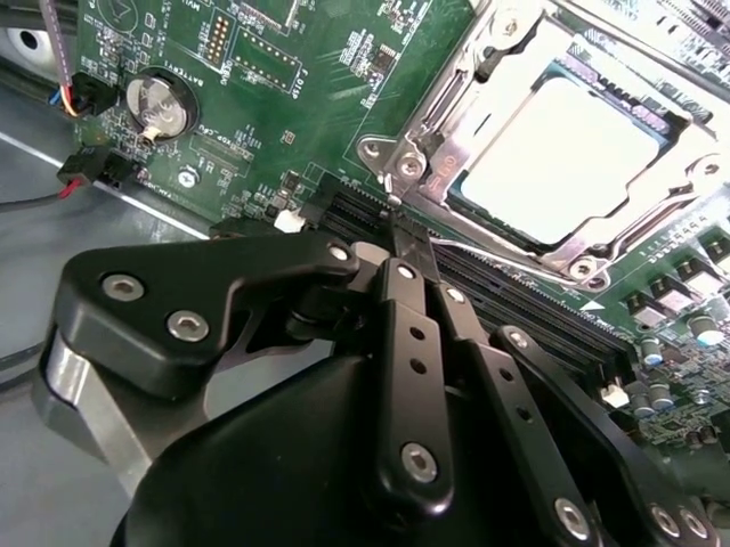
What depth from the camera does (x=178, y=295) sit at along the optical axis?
0.252 ft

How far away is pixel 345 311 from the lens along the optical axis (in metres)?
0.115

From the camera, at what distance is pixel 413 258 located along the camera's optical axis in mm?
136

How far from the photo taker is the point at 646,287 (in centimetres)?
16.1

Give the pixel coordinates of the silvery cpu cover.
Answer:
[447,101]

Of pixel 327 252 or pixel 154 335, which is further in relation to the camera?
pixel 327 252

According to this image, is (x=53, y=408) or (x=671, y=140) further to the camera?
(x=671, y=140)

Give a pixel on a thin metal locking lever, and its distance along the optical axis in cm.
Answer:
[502,260], 16.1 cm

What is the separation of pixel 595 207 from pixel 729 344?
91 mm

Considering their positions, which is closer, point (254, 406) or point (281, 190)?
point (254, 406)

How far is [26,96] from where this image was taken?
6.70 inches

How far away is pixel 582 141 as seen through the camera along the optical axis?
0.400 feet

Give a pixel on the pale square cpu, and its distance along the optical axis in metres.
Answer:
(559, 149), 0.125 metres

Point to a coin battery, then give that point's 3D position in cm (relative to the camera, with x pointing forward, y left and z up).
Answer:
(155,108), at (14.3, 6.7, 5.2)

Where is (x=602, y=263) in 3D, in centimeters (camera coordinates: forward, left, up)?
(15.0, -8.0, 0.2)

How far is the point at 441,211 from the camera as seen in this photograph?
5.98 inches

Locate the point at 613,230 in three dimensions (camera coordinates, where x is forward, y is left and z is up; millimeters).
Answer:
(141, -79, 13)

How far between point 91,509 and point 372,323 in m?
0.083

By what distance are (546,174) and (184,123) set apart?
0.374 ft

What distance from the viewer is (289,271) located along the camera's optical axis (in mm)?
98
